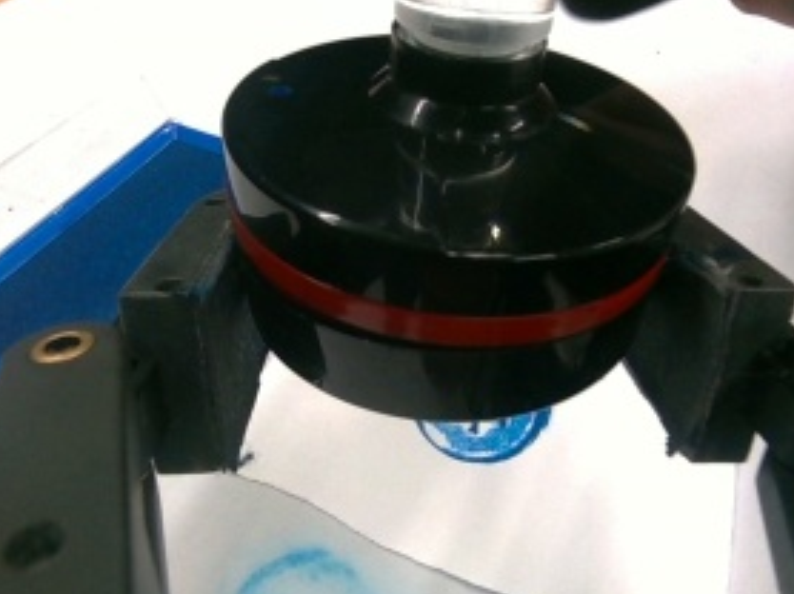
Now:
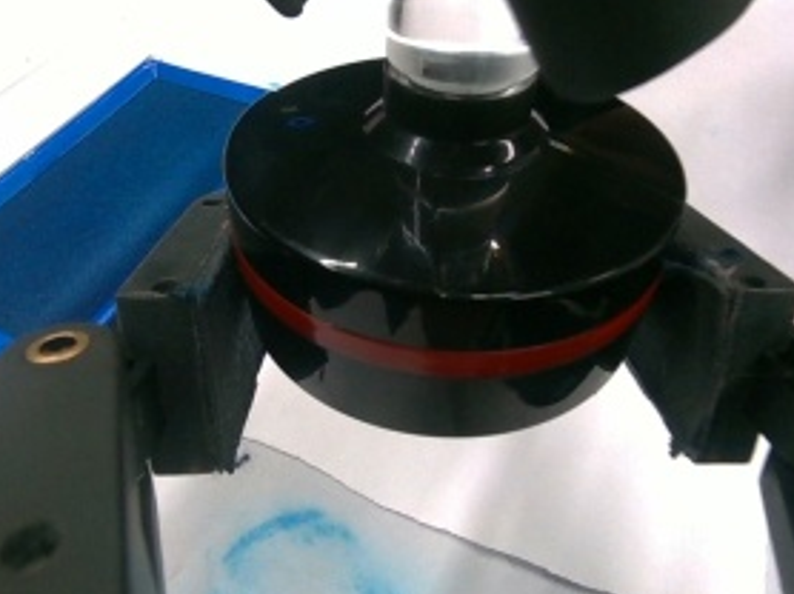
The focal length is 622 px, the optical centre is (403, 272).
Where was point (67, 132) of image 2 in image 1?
[92, 190]
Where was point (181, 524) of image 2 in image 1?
[196, 559]
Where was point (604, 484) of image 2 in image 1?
[583, 526]
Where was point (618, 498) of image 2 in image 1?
[596, 540]
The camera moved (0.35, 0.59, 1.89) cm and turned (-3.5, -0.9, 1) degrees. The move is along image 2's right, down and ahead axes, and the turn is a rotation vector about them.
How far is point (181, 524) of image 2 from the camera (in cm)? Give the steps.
Same point in image 1: (196, 559)
Lens distortion: small
With the camera's turn undone = (196, 559) rotated by (3.5, 0.9, -1) degrees = (217, 516)
Parallax in x = 217 - 181 = 36 px
Pixels from centre = 217 - 403 = -186 px
Depth = (focal length · move right - pixels from centre · move ahead) / parallax = (622 · 0.35 - (-186) · 1.89) / 36 = (217.7 - (-351.54)) / 36 = 569.24 / 36 = 15.8 cm
